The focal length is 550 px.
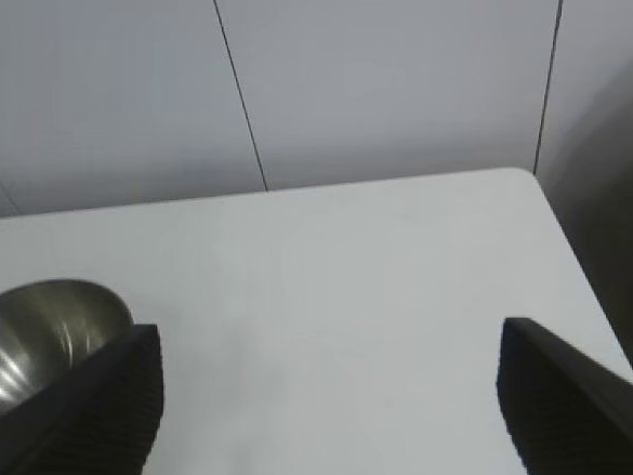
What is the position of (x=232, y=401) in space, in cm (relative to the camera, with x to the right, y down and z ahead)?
(-7.0, 13.6, 46.8)

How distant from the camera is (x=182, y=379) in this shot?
1.609ft

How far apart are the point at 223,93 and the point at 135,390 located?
550 millimetres

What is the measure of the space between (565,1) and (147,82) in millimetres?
442

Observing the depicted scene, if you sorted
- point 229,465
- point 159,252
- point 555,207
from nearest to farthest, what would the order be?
1. point 229,465
2. point 159,252
3. point 555,207

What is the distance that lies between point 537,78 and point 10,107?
1.932 feet

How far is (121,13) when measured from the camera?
560 mm

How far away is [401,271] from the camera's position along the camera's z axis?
563 mm

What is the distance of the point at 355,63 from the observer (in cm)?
59.0

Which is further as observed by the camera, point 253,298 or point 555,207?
point 555,207

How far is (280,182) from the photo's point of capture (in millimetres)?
695

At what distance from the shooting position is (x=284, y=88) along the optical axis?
1.998 feet

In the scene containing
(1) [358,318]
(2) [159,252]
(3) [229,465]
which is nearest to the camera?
(3) [229,465]

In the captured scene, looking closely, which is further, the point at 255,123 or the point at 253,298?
the point at 255,123

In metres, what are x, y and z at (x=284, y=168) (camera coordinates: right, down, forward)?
(-0.040, -0.086, 0.681)

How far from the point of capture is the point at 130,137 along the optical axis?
658 millimetres

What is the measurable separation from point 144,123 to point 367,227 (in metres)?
0.285

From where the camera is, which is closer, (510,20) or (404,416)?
(404,416)

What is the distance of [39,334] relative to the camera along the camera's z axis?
47.8 cm

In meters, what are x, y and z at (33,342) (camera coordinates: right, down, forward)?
(-0.238, 0.088, 0.476)

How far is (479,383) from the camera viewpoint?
458mm

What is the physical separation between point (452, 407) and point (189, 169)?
0.420 m

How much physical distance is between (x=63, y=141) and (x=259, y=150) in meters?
0.231
